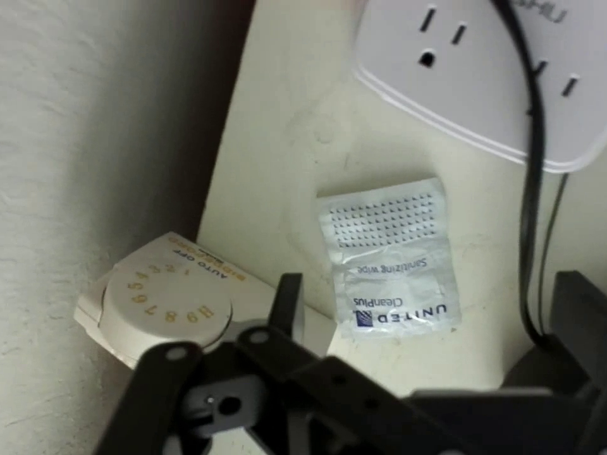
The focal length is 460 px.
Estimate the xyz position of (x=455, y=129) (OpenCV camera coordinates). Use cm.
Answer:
(6.1, -4.0, 18.3)

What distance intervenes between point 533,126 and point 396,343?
0.13 m

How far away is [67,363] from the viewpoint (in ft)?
0.93

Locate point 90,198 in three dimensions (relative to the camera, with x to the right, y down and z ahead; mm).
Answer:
(-103, -14, 235)

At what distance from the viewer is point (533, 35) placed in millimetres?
165

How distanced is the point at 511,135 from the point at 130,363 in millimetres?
185

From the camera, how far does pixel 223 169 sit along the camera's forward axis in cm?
24.8

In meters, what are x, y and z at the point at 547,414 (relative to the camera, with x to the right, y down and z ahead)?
(0.047, 0.036, 0.086)

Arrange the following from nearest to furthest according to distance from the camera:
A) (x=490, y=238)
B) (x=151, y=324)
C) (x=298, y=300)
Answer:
(x=298, y=300), (x=151, y=324), (x=490, y=238)

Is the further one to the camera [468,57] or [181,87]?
[181,87]

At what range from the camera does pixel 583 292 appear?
5.26 inches

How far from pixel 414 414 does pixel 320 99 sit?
177mm

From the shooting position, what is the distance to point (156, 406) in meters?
0.09

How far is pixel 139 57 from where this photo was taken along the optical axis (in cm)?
21.8

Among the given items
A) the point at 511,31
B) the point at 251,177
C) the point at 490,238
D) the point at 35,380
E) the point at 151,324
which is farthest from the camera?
the point at 35,380

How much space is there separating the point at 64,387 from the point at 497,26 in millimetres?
298

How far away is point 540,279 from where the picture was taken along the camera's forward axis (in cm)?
22.4

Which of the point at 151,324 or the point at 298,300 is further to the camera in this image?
the point at 151,324

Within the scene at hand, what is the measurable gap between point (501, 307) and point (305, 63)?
0.16 metres

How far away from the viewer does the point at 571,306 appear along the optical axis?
14.0cm

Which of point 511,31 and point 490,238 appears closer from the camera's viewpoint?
point 511,31

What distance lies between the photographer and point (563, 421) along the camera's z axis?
8.4 cm

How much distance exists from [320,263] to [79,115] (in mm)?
130
